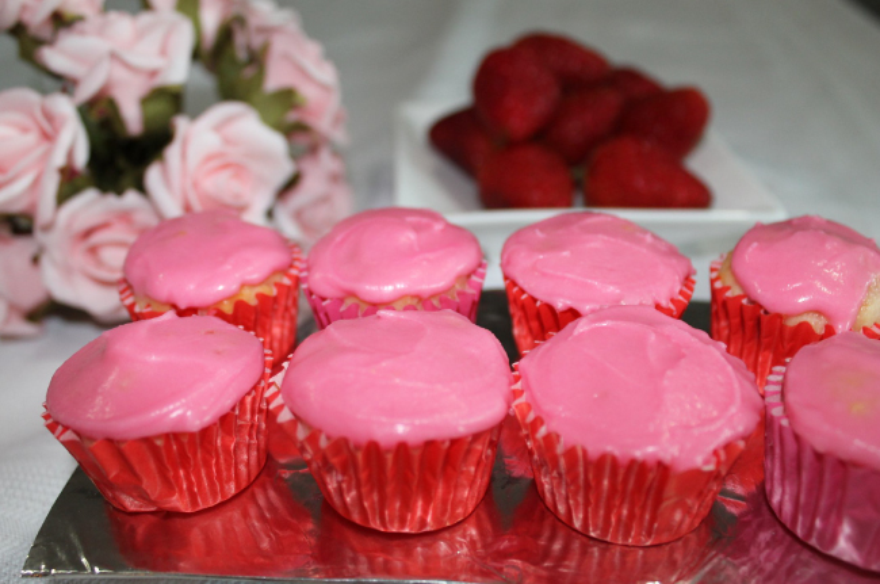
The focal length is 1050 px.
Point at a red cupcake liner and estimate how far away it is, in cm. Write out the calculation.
Position in the image: (619, 487)
Edges: (532, 462), (708, 511)
Apparent size = √((708 − 532)² + (511 − 462)²) = 183 px
Physical size ≈ 4.7 cm
Distance = focal length × physical size / apparent size = 1050 × 4.7 / 183 = 27.0 cm
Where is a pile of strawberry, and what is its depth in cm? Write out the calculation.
Position in the image: (574, 130)
Edges: (436, 122), (693, 147)
Apparent size = √((693 − 436)² + (147 − 122)²) = 258 px
Physical size ≈ 11.3 cm
Distance = focal length × physical size / apparent size = 1050 × 11.3 / 258 = 46.0 cm
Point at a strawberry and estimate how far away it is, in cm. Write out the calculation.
Position in the image: (641, 178)
Edges: (588, 168), (708, 190)
Apparent size = √((708 − 588)² + (190 − 168)²) = 122 px
Physical size ≈ 4.9 cm
Distance = focal length × physical size / apparent size = 1050 × 4.9 / 122 = 42.2 cm
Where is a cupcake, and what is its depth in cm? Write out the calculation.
Position in the image: (632, 423)
Edges: (597, 312), (668, 539)
Apparent size = √((668 − 597)² + (539 − 312)²) = 238 px
Physical size ≈ 6.1 cm
Distance = focal length × physical size / apparent size = 1050 × 6.1 / 238 = 26.9 cm
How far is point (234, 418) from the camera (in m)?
0.279
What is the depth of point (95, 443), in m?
0.268
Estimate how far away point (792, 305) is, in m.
0.302
